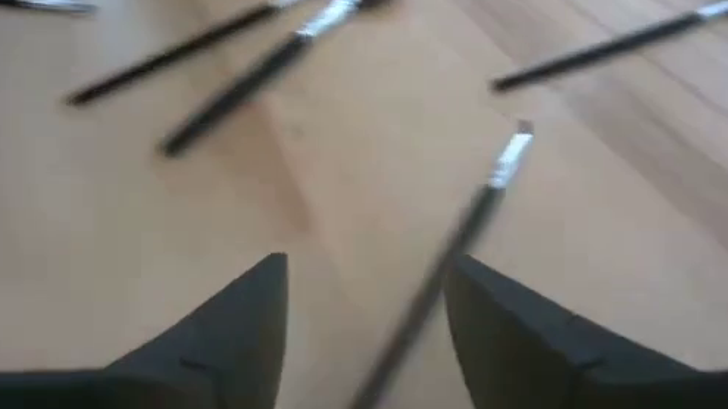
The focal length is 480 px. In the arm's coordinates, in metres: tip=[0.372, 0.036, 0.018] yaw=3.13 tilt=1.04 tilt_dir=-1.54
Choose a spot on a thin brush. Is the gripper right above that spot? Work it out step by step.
Thin brush: pixel (377, 386)
Spot straight below the gripper: (371, 333)
Gap right in the picture ≈ 0.000 m
Gap up in the picture ≈ -0.014 m
Picture right, in the arm's axes = (cos(yaw), sin(yaw)) = (cos(3.13), sin(3.13)) = (-1.000, 0.012)
Picture up, in the arm's axes = (-sin(yaw), cos(yaw)) = (-0.012, -1.000)
Move = gap right * picture right + gap up * picture up = 0.000 * (-1.000, 0.012) + (-0.014) * (-0.012, -1.000) = (0.000, 0.014) m
Target = tip + move = (0.372, 0.036) + (0.000, 0.014) = (0.372, 0.050) m
Length of the move = sqrt(0.000^2 + 0.014^2) = 0.014 m
Lined up (within 0.02 m)? 0.014 < 0.02, so yes
